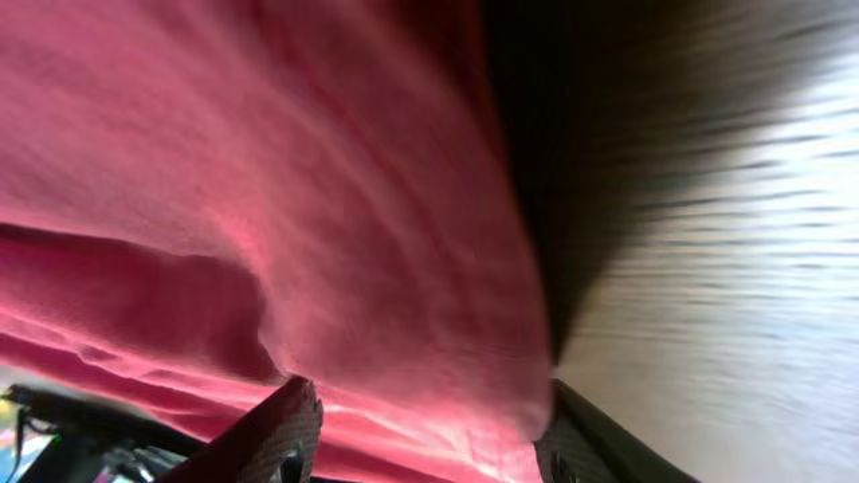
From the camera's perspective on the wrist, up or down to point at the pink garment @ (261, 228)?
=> Up, toward the pink garment.
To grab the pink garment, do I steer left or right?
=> Left, I think.
